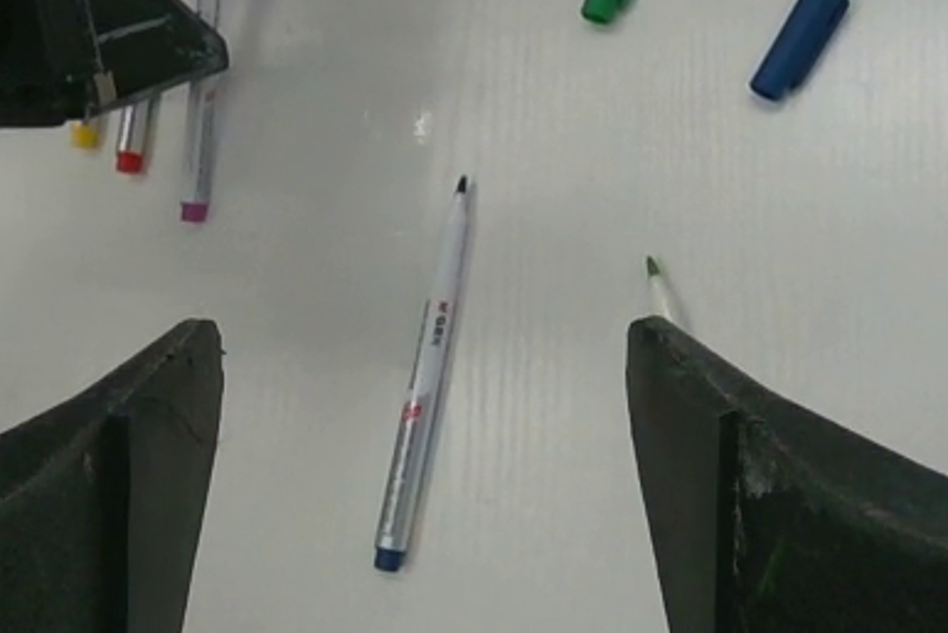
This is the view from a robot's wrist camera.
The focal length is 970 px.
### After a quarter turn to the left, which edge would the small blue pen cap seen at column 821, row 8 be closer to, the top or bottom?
Top

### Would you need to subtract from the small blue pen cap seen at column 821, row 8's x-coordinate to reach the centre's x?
Yes

